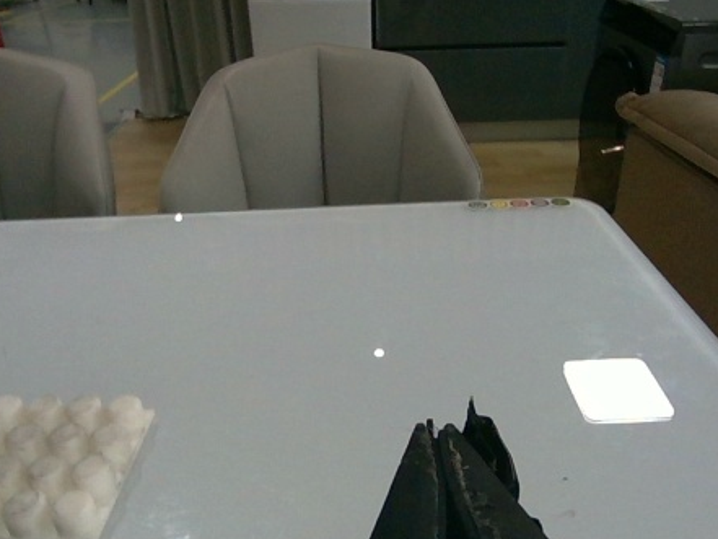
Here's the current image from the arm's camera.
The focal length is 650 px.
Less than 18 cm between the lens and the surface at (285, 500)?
No.
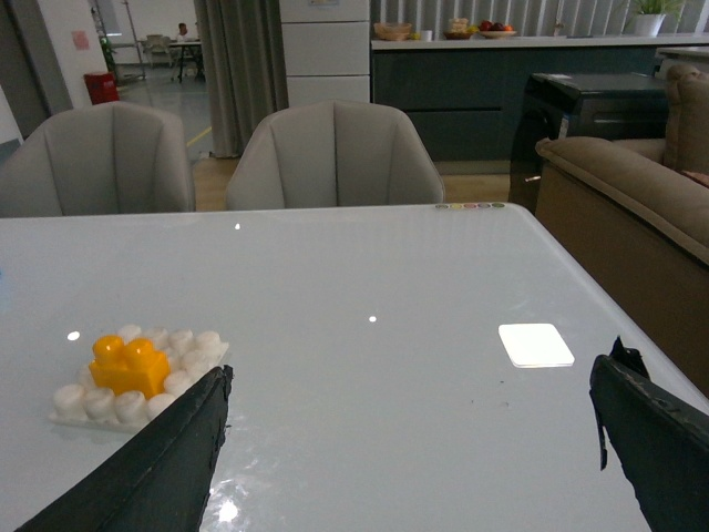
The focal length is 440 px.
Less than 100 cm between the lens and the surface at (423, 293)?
Yes.
